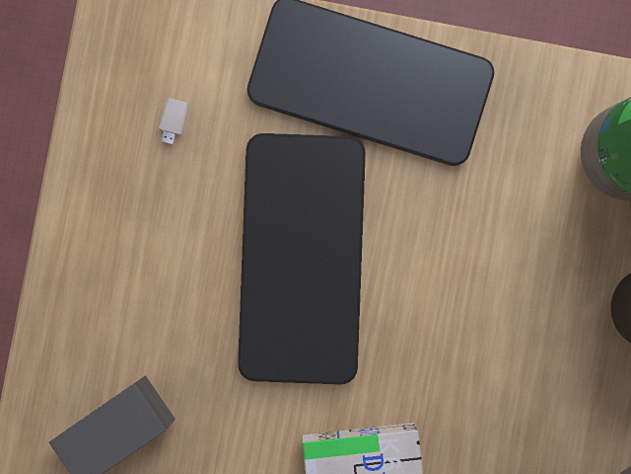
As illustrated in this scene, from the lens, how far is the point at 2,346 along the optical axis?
1528 mm

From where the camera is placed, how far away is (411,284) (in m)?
0.667

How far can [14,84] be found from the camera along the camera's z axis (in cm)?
153.2

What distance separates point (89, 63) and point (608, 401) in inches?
15.05

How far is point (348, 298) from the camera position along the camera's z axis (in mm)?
659

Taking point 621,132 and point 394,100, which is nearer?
point 621,132

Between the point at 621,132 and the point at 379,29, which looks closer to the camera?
the point at 621,132

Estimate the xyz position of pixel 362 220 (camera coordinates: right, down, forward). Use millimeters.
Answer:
(29, -10, 661)

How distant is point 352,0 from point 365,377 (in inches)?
37.97

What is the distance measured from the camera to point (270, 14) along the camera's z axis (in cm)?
66.2

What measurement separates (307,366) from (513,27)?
994 millimetres

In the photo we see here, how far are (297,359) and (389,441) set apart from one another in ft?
0.245

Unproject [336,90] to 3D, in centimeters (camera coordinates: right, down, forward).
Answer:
(1.3, -8.9, 66.0)

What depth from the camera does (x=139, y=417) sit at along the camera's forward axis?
2.046 ft

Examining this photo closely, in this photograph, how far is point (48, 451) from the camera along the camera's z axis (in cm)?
66.6

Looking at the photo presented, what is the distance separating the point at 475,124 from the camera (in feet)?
2.166
